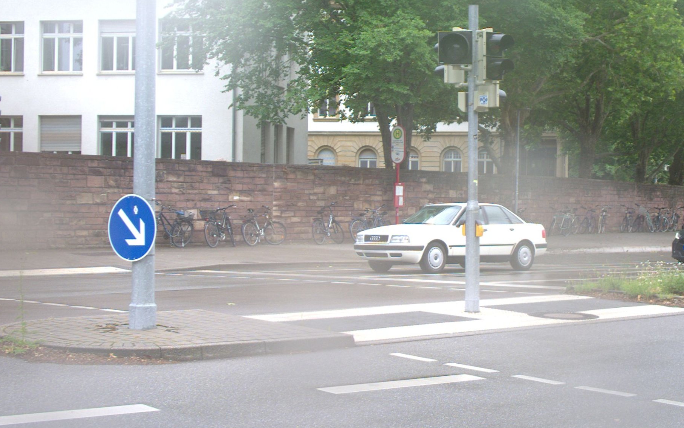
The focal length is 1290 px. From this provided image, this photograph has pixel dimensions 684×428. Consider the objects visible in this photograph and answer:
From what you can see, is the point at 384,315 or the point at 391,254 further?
the point at 391,254

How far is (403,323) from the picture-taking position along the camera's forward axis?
13.5 meters

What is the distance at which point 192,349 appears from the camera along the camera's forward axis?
10.7m

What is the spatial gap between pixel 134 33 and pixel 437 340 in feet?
122

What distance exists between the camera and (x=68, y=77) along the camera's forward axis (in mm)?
47975

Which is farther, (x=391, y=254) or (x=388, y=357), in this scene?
(x=391, y=254)

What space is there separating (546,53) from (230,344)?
29855mm

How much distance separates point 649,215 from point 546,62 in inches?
788

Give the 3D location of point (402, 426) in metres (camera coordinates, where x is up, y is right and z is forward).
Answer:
(-1.33, 0.38, 8.14)

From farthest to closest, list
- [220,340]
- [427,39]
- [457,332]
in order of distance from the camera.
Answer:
[427,39]
[457,332]
[220,340]

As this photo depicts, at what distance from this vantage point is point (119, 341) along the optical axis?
428 inches

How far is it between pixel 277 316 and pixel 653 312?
182 inches

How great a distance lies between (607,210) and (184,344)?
4415 centimetres

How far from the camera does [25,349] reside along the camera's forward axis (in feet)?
36.0

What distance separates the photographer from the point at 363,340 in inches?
466

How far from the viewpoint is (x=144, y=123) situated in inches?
1883

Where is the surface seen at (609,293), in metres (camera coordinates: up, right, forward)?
(-1.04, 3.51, 16.99)

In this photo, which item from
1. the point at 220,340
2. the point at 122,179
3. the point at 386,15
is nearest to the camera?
the point at 220,340

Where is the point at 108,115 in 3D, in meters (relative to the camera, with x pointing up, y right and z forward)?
(3.60, -8.60, 47.66)

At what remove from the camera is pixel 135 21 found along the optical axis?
1874 inches

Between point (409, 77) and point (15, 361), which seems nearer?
point (15, 361)

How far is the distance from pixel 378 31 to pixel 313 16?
9.20 feet

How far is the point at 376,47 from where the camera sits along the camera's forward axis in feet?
115
